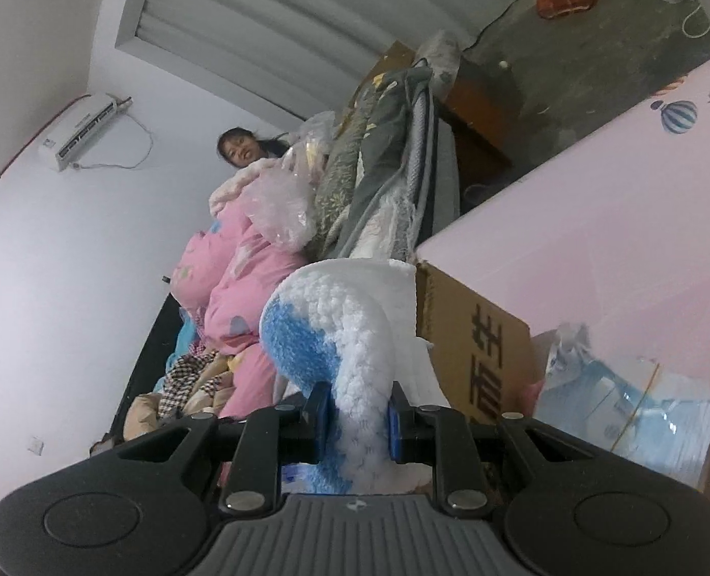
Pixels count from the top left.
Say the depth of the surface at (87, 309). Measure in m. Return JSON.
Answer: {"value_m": 1.967}
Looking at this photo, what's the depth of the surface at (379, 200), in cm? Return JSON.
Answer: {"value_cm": 62.2}
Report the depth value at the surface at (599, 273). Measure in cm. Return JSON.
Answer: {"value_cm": 24.7}
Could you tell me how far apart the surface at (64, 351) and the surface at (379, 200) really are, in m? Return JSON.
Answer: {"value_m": 2.213}
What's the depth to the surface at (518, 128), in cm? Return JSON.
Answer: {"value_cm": 126.9}
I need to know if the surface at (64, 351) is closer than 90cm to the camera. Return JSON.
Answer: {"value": false}
